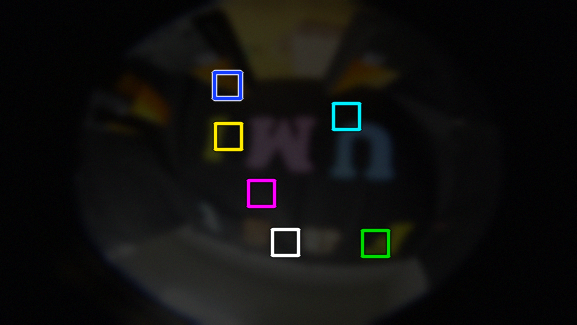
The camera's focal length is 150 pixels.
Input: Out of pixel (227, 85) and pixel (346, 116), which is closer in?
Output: Between pixel (346, 116) and pixel (227, 85), the nearer to the camera turns out to be pixel (227, 85).
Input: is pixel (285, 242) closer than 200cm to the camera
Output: yes
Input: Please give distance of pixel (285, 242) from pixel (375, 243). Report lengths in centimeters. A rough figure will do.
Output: The distance separating pixel (285, 242) and pixel (375, 243) is roughly 58cm.
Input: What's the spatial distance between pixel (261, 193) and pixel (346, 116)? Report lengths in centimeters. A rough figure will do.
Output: In the real scene, pixel (261, 193) and pixel (346, 116) are separated by 64cm, point to point.
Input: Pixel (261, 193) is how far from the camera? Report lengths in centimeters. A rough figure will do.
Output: In this image, the depth of pixel (261, 193) is roughly 75cm.
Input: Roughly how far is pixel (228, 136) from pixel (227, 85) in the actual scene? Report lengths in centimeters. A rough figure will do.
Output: Going straight from pixel (228, 136) to pixel (227, 85) covers 69cm.
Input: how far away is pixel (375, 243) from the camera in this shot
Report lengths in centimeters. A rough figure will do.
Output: Pixel (375, 243) lies at roughly 64cm from the camera.
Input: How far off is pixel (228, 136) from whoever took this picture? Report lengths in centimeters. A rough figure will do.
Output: From the viewpoint of this photo, pixel (228, 136) is 74cm away.
